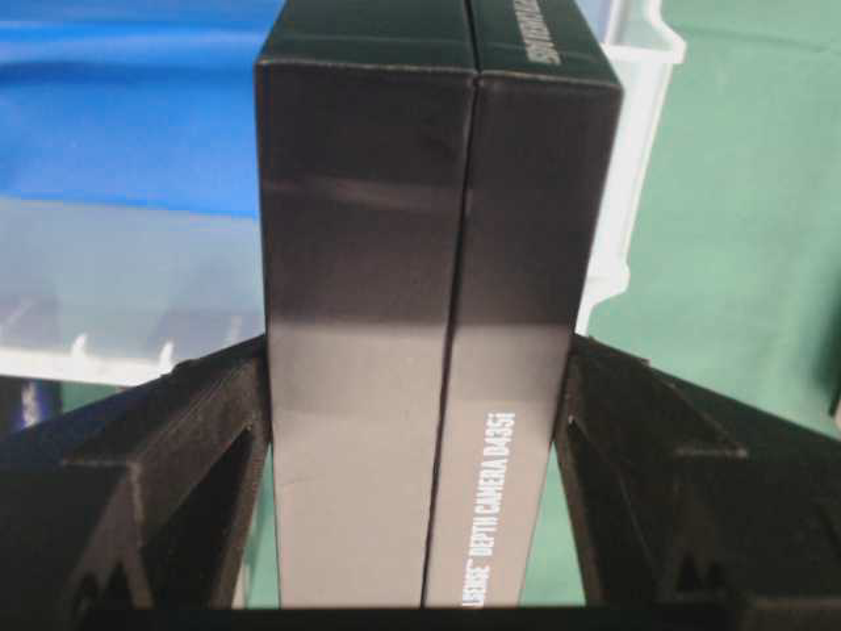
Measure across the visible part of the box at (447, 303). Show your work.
Physical size: about 4.7 cm
Edge pixels: (266, 303), (578, 303)
Size in the image = 578 - 266 = 312 px
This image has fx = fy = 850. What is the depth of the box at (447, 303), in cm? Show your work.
Depth = focal length * physical size / size in the image = 850 * 4.7 / 312 = 12.8 cm
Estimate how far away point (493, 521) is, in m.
0.16
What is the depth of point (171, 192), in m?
0.40
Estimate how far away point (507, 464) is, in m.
0.15
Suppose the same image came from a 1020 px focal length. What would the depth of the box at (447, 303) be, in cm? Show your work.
Depth = focal length * physical size / size in the image = 1020 * 4.7 / 312 = 15.4 cm
